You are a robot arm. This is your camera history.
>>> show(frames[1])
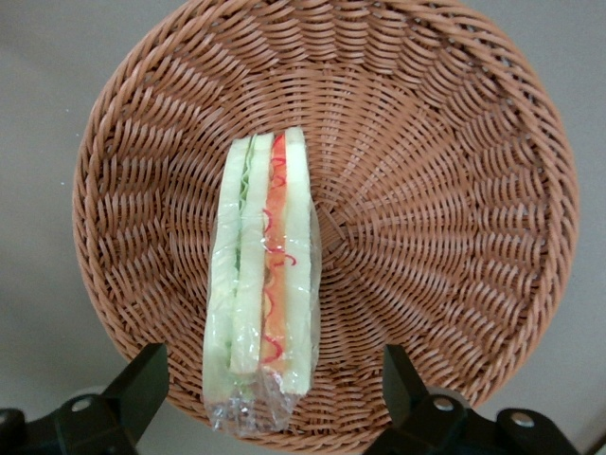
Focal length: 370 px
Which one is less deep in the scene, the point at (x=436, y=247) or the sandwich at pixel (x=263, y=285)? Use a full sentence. Weighing the point at (x=436, y=247) against the sandwich at pixel (x=263, y=285) for camera distance, the nearer is the sandwich at pixel (x=263, y=285).
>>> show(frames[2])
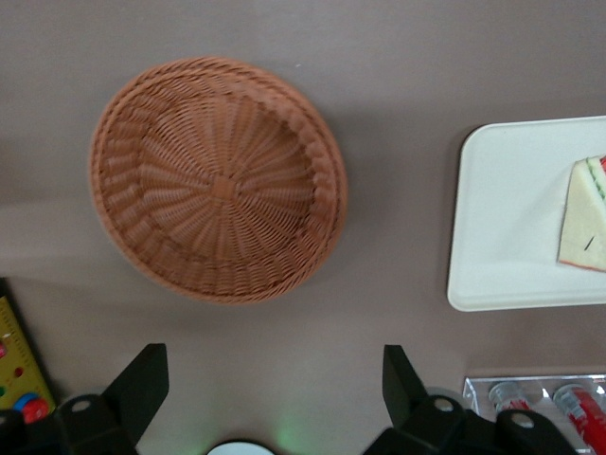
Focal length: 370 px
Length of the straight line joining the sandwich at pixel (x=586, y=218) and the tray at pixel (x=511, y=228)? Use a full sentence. The direct distance between the sandwich at pixel (x=586, y=218) and the tray at pixel (x=511, y=228) works out to 9.4 cm.
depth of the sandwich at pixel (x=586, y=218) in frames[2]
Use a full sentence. The camera is separated from the sandwich at pixel (x=586, y=218) in frames[2] by 47.7 cm.
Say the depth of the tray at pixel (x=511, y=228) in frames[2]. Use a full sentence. The range from the camera to the tray at pixel (x=511, y=228) in frames[2] is 48.7 cm.
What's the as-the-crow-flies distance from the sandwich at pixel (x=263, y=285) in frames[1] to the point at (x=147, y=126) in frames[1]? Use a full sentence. The distance separating the sandwich at pixel (x=263, y=285) in frames[1] and the point at (x=147, y=126) in frames[1] is roughly 12.8 cm.
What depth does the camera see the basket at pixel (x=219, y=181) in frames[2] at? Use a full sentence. The camera depth at the basket at pixel (x=219, y=181) in frames[2] is 45.1 cm.
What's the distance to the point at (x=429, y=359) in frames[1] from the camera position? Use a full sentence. The camera is separated from the point at (x=429, y=359) in frames[1] by 25.6 cm.
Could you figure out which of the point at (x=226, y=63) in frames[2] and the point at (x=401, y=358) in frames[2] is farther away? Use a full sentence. From the camera's viewpoint, the farther of the point at (x=226, y=63) in frames[2] and the point at (x=401, y=358) in frames[2] is the point at (x=226, y=63) in frames[2].
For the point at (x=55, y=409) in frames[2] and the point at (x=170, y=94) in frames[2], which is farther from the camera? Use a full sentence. Of the point at (x=55, y=409) in frames[2] and the point at (x=170, y=94) in frames[2], the one with the larger depth is the point at (x=55, y=409) in frames[2].
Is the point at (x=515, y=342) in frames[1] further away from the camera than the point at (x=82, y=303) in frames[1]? Nope.
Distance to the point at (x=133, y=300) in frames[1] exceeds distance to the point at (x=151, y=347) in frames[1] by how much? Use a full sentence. The point at (x=133, y=300) in frames[1] sits deeper in the scene than the point at (x=151, y=347) in frames[1], by 10.5 cm.
